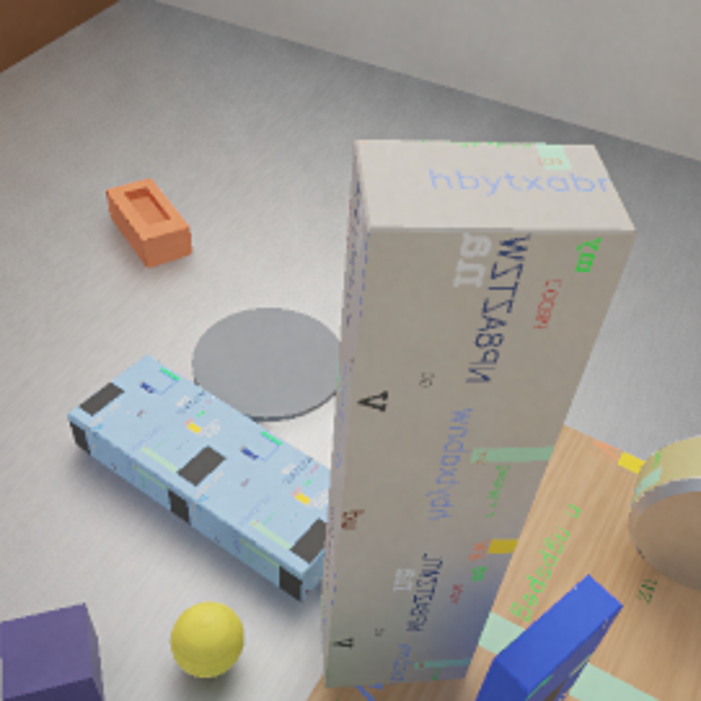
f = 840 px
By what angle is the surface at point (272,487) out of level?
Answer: 0°.
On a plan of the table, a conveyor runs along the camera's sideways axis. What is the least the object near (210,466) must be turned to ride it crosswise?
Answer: 57°.
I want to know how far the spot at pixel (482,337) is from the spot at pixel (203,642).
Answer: 20.6 cm.
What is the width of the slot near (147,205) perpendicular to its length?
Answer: 1.6 cm.
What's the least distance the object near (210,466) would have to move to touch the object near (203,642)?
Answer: 2.9 cm.
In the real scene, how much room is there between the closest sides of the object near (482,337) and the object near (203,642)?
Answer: 3.4 cm.
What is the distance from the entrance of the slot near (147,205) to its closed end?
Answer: 0.8 cm.
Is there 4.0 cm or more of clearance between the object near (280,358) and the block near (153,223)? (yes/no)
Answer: Yes.
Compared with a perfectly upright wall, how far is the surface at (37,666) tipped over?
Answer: 90°.
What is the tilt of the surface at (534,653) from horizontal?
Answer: 0°.
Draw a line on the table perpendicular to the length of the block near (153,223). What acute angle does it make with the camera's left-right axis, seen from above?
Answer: 36°.
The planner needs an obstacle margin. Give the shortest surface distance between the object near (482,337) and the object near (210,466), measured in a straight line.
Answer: 1.0 cm.
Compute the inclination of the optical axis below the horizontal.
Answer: 45°.
